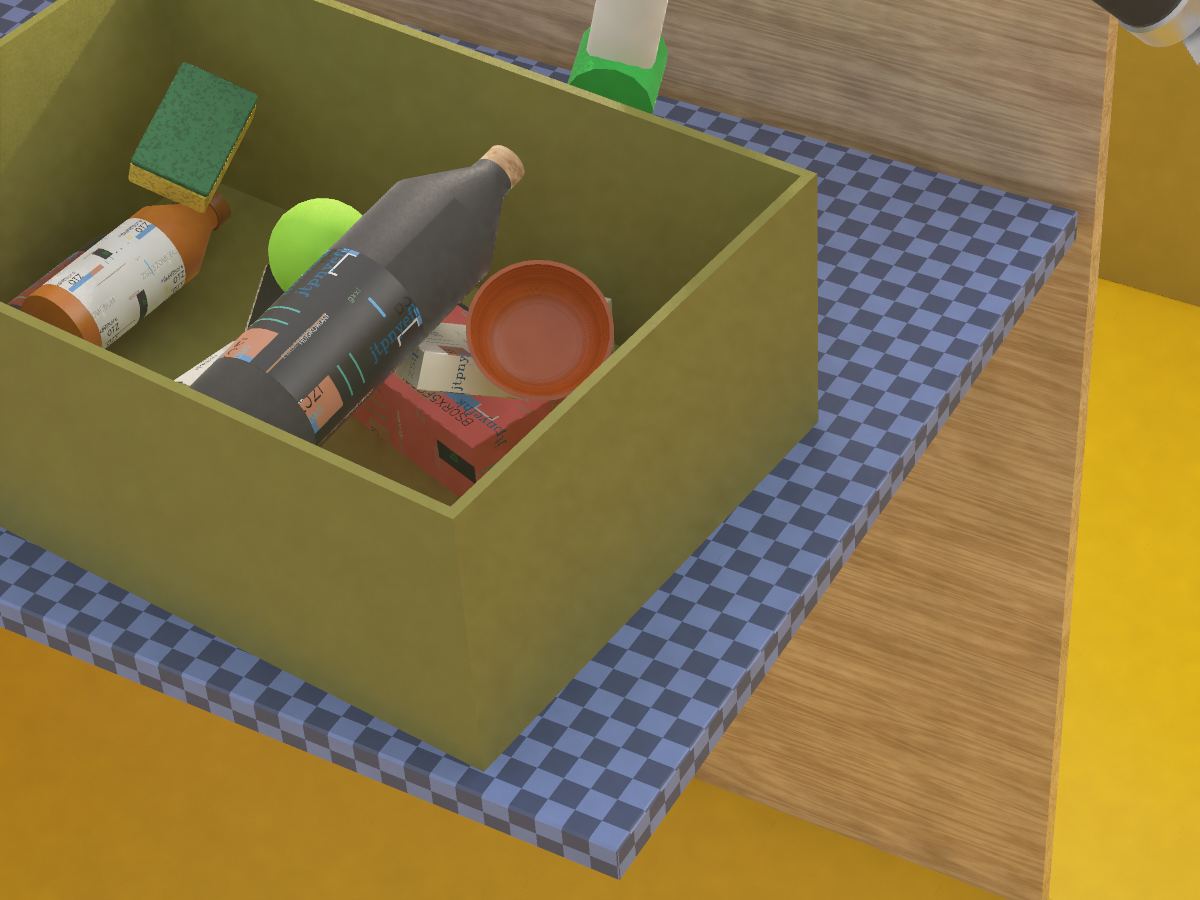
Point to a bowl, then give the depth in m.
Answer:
[539,329], 1.910 m

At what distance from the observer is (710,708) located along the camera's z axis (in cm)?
182.1

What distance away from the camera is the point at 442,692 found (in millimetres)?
1765

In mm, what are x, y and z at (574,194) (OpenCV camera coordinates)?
(-18, -184, 2029)

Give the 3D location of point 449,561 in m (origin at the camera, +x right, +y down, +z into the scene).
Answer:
(-0.090, 0.066, 1.673)

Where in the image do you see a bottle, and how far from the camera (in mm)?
(128, 272), 2049 mm

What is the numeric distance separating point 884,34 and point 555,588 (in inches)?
25.20

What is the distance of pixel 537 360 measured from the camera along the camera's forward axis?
74.97 inches

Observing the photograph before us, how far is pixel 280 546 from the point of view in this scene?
1.779 metres

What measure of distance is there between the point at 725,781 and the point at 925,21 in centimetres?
100.1

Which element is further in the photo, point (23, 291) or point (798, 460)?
point (23, 291)

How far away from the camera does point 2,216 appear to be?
2.120 meters

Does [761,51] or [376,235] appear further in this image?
[761,51]

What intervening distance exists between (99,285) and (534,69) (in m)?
0.509

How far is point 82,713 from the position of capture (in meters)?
3.045

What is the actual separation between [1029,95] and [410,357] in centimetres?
57.2

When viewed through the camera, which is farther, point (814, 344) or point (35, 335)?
point (814, 344)

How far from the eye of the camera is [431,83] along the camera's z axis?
205.2 centimetres

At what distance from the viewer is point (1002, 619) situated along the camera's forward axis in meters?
2.542
